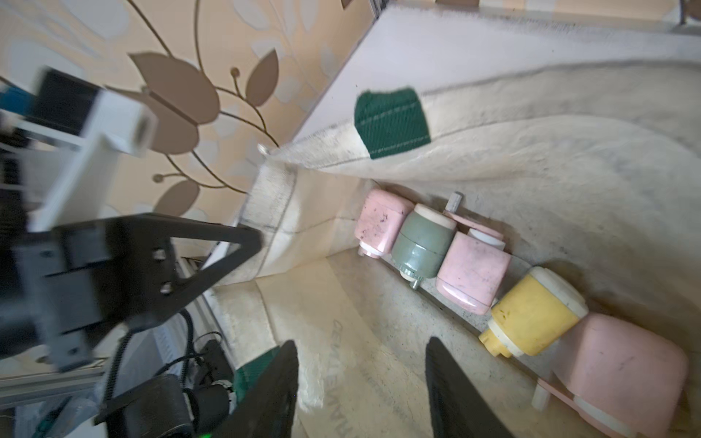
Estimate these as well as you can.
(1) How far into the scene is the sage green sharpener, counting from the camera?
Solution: Around 26.3 cm
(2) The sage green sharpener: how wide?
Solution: Around 5.3 cm
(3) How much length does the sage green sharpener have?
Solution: Around 7.7 cm
